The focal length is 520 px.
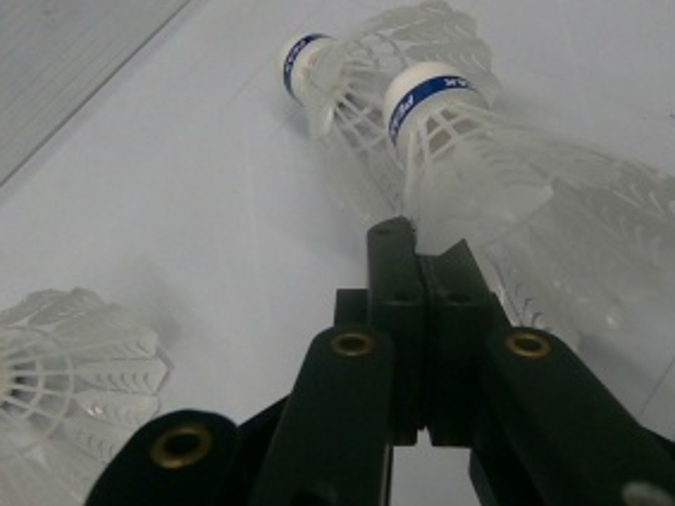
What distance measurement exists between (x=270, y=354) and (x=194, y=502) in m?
0.111

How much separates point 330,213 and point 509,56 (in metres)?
0.087

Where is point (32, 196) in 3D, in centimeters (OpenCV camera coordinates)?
(-12.8, -2.4, 22.5)

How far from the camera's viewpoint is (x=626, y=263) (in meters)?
0.127

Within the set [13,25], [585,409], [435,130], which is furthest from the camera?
[13,25]

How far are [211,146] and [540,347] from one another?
0.543 feet

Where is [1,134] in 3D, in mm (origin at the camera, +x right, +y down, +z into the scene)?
(-155, -55, 248)

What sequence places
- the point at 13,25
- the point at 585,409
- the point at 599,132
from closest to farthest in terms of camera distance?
the point at 585,409 → the point at 599,132 → the point at 13,25

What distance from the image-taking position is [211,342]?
17.1cm

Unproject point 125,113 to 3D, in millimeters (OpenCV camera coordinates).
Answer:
(-92, -61, 230)

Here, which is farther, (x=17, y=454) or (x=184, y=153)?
(x=184, y=153)

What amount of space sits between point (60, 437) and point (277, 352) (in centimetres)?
7.7

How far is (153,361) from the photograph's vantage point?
172mm

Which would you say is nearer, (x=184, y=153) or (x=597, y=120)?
(x=597, y=120)

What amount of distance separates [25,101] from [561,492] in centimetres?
28.1

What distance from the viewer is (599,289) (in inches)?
4.97

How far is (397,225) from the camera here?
0.116m

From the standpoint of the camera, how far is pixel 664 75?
0.534 ft

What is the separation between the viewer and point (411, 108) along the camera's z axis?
0.415ft

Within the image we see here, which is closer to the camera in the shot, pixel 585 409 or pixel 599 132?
pixel 585 409

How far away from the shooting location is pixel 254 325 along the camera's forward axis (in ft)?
0.553

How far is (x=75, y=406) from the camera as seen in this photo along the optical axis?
17.6 cm
